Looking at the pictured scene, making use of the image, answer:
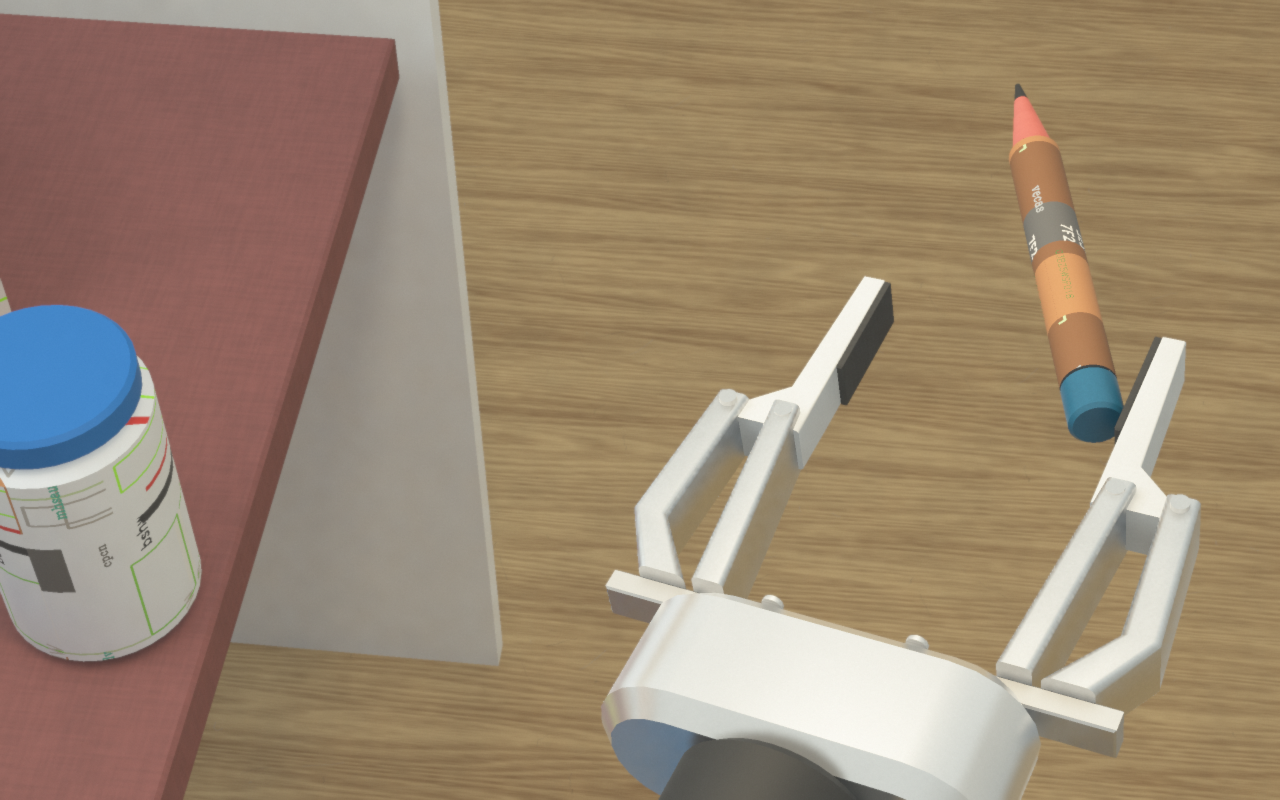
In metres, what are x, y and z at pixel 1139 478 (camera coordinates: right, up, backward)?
(0.116, -0.018, -0.486)

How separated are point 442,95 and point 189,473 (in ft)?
1.226

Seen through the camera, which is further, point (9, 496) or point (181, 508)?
point (181, 508)

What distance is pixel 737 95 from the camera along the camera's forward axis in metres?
2.082

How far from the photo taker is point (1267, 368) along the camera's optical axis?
5.992ft

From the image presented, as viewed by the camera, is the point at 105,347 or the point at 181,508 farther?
the point at 181,508

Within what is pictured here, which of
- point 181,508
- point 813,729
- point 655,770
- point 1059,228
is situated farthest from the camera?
point 181,508

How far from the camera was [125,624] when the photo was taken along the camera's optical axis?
83.0 cm

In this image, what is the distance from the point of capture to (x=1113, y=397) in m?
0.507

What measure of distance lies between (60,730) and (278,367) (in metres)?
0.205

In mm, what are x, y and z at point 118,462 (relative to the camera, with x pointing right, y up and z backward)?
(-192, -23, -773)

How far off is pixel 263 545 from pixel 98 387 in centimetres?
78.7

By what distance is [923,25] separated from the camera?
2155mm

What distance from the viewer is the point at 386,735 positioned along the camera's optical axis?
1582mm

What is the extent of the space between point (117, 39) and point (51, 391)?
40.6 cm

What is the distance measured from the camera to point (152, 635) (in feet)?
2.769

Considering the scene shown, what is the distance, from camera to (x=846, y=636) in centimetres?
44.9
